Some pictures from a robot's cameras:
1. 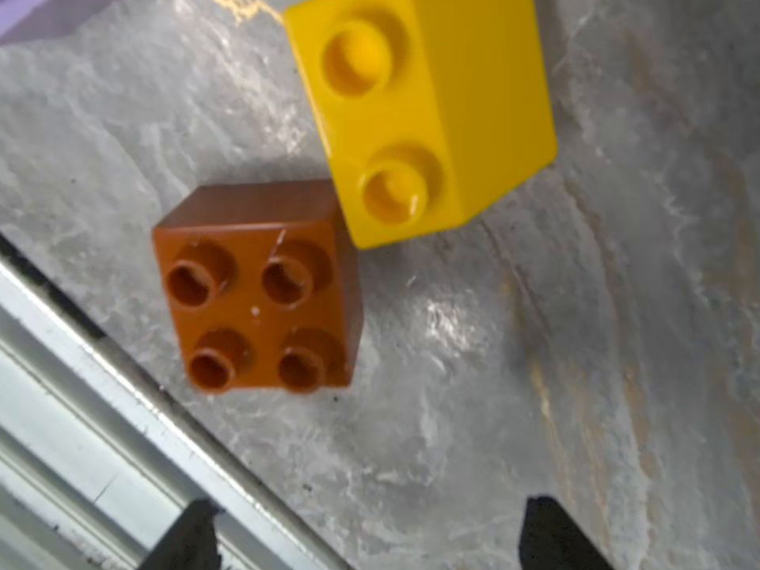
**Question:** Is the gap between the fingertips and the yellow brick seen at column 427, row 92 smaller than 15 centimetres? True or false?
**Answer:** True.

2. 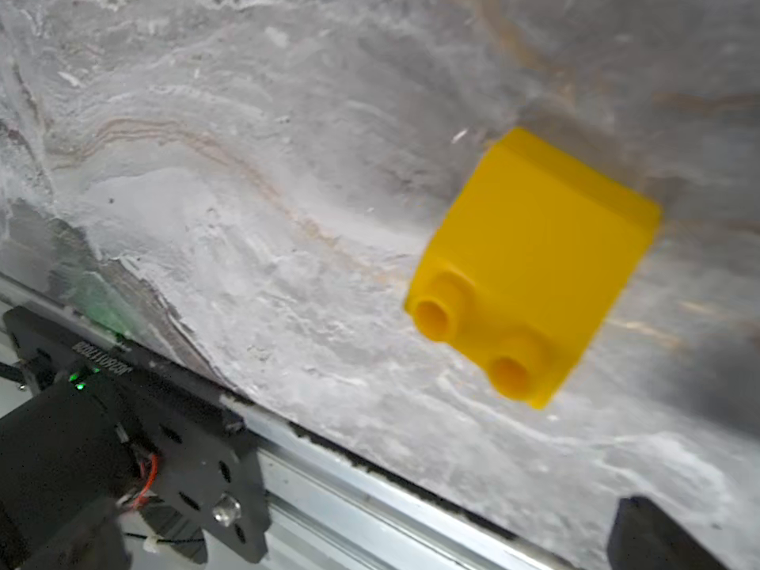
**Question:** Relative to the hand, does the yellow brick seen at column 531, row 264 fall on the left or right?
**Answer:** Right.

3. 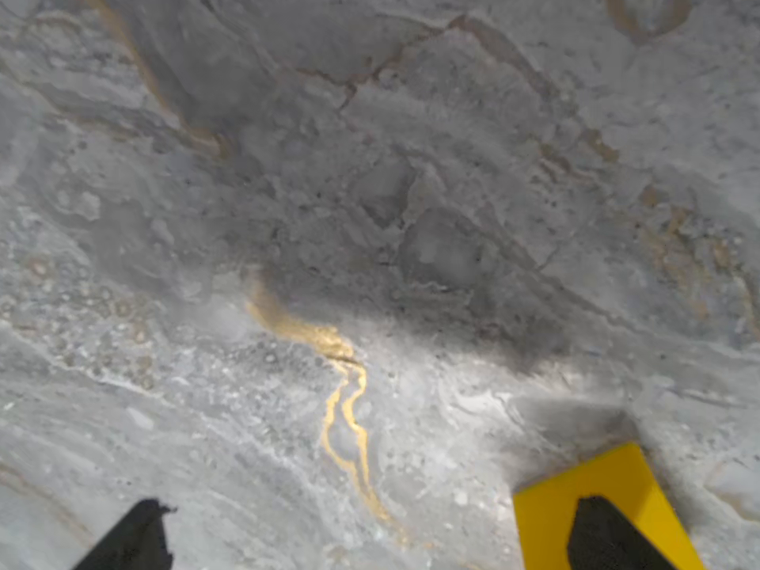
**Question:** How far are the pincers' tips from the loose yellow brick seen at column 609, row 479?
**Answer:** About 5.6 centimetres.

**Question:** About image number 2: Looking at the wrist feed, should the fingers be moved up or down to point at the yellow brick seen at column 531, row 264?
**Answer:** Up.

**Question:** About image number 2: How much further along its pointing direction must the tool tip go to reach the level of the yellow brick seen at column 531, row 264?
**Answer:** About 1.7 centimetres.

